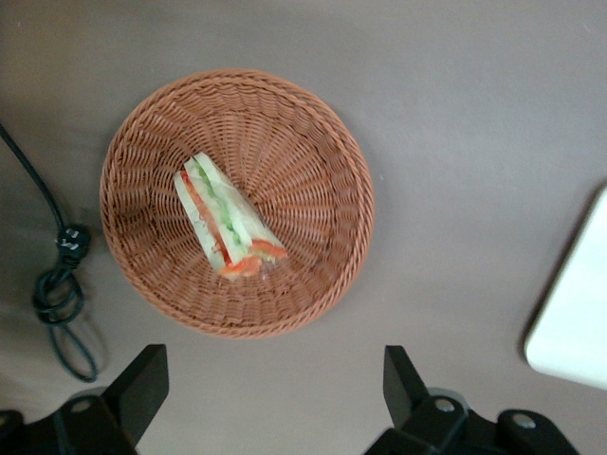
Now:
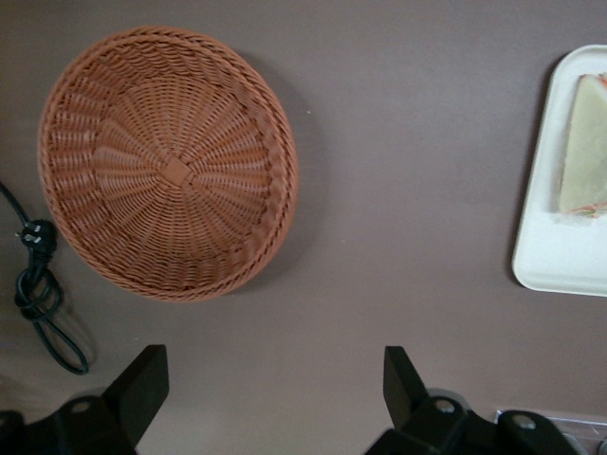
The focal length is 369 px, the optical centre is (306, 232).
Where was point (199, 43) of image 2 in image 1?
[305, 100]
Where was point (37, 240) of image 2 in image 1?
[74, 247]
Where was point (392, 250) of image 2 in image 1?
[425, 315]
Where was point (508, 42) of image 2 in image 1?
[573, 156]
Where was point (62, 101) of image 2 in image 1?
[143, 121]
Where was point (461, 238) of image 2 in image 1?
[488, 315]
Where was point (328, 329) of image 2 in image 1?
[349, 374]
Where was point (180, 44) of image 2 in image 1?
[285, 96]
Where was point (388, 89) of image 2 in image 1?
[459, 173]
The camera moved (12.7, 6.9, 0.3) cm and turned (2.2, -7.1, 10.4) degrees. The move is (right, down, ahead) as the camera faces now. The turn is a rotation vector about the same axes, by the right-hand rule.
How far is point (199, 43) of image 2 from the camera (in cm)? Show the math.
In image 1: (305, 100)
Lens distortion: small
Corrected for the turn = (305, 100) rotated by (-2.2, 7.1, -10.4) degrees = (328, 113)
Disparity in x = 328 - 199 = 129 px
Pixels from centre = 328 - 306 = 22 px
Depth = (focal length * move right - pixels from centre * move ahead) / disparity = (369 * 12.7 - 22 * 0.3) / 129 = (4686.3 - 6.6) / 129 = 4679.7 / 129 = 36.3 cm
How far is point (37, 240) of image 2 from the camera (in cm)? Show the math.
In image 1: (74, 247)
Lens distortion: small
Corrected for the turn = (74, 247) rotated by (-2.2, 7.1, -10.4) degrees = (140, 295)
Disparity in x = 140 - 37 = 103 px
Pixels from centre = 140 - 306 = -166 px
Depth = (focal length * move right - pixels from centre * move ahead) / disparity = (369 * 12.7 - (-166) * 0.3) / 103 = (4686.3 - (-49.8)) / 103 = 4736.1 / 103 = 46.0 cm
